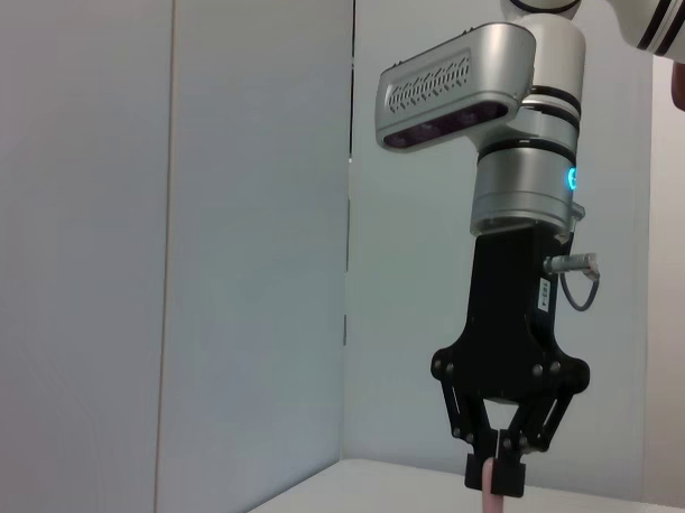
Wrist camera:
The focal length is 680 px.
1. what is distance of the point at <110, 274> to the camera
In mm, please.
~564 mm.
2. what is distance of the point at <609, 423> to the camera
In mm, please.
~859 mm.
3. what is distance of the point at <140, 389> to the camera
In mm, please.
~598 mm.
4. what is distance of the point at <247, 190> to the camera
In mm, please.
~749 mm.
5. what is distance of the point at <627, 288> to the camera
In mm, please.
~863 mm.
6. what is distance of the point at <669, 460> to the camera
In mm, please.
~1846 mm.
